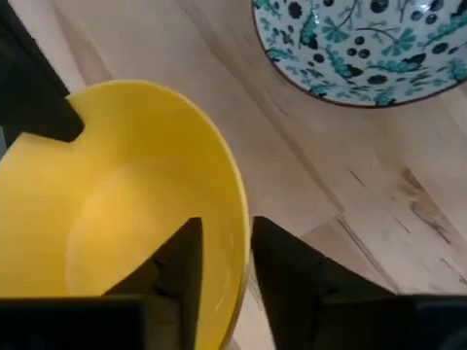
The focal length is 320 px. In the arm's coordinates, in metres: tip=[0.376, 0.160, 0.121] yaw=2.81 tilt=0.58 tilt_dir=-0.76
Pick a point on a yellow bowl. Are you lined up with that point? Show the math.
Yellow bowl: at (89, 199)
Spot straight below the gripper: (309, 182)
Error right in the image ≈ -0.077 m
Error up in the image ≈ 0.001 m
Image right, in the arm's axes = (cos(yaw), sin(yaw)) = (cos(2.81), sin(2.81)) = (-0.946, 0.326)
Image up, in the arm's axes = (-sin(yaw), cos(yaw)) = (-0.326, -0.946)
Move = error right × image right + error up × image up = -0.077 × (-0.946, 0.326) + 0.001 × (-0.326, -0.946) = (0.073, -0.026) m
New position = tip + move = (0.376, 0.160) + (0.073, -0.026) = (0.449, 0.134) m
Distance to move = √(0.073² + (-0.026)²) = 0.077 m
Lined up (within 0.02 m)? 0.077 ≥ 0.02, so no
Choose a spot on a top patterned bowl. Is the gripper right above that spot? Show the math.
Top patterned bowl: at (368, 52)
Spot straight below the gripper: (309, 182)
Error right in the image ≈ 0.033 m
Error up in the image ≈ 0.080 m
Image right, in the arm's axes = (cos(yaw), sin(yaw)) = (cos(2.81), sin(2.81)) = (-0.946, 0.326)
Image up, in the arm's axes = (-sin(yaw), cos(yaw)) = (-0.326, -0.946)
Move = error right × image right + error up × image up = 0.033 × (-0.946, 0.326) + 0.080 × (-0.326, -0.946) = (-0.057, -0.065) m
New position = tip + move = (0.376, 0.160) + (-0.057, -0.065) = (0.319, 0.095) m
Distance to move = √((-0.057)² + (-0.065)²) = 0.086 m
Lined up (within 0.02 m)? 0.086 ≥ 0.02, so no
